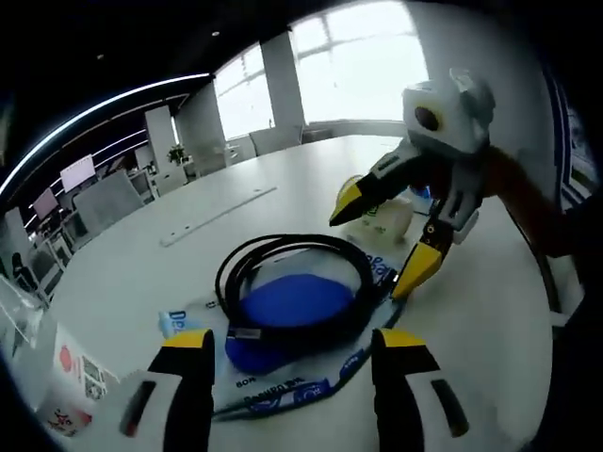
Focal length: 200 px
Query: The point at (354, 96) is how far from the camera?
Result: It's about 198.7 centimeters away.
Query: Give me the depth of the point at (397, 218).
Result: 20.6 centimeters from the camera.
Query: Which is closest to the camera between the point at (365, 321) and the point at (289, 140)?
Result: Pretty sure it's the point at (365, 321).
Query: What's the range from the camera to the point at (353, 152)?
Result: 80.1 centimeters.
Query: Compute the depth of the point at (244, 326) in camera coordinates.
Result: It's about 13.5 centimeters away.
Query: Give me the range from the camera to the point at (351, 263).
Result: It's about 18.1 centimeters away.
